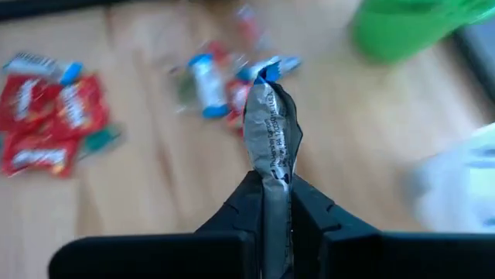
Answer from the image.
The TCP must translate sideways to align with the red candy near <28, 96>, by 29.0 cm to the left.
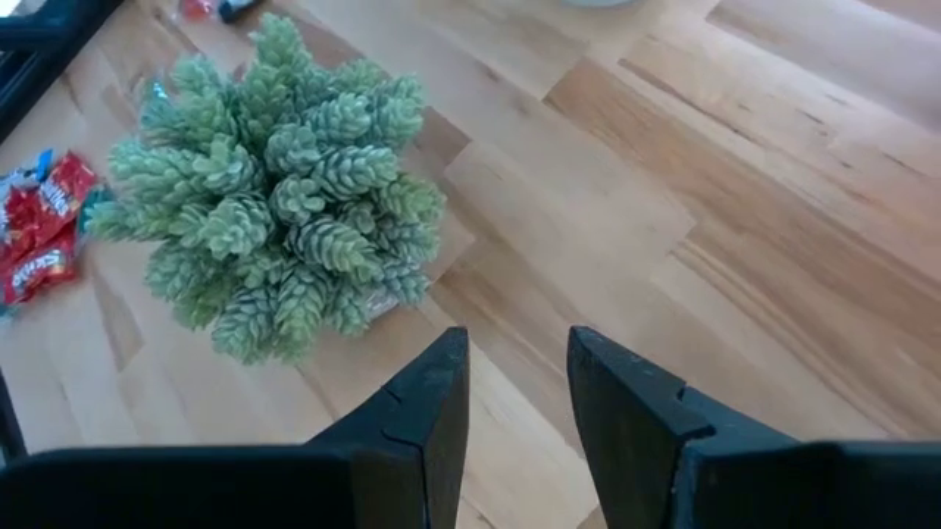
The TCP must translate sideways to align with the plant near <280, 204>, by 8.5 cm to the left.
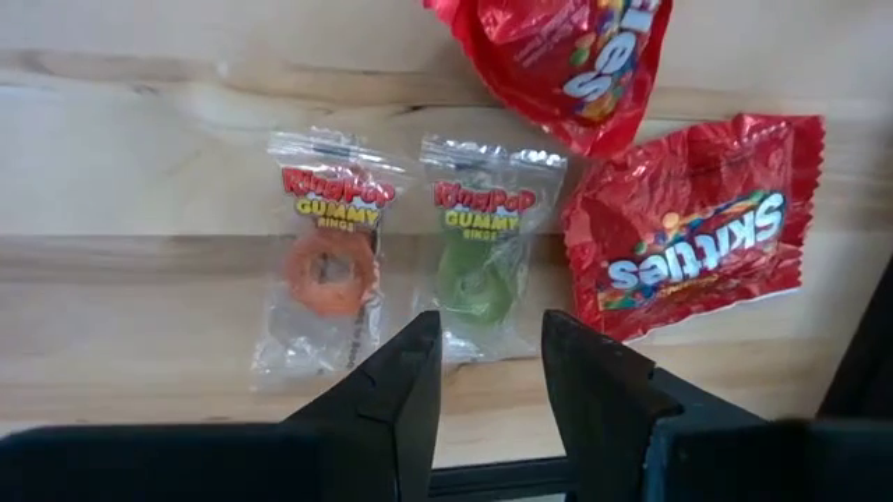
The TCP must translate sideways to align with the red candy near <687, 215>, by 5.9 cm to the right.
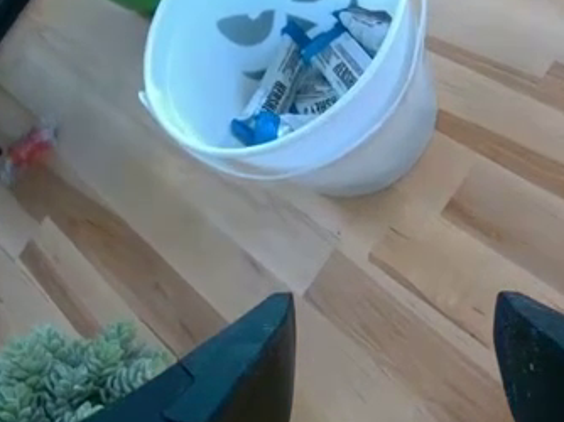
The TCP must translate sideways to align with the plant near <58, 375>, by 15.2 cm to the left.
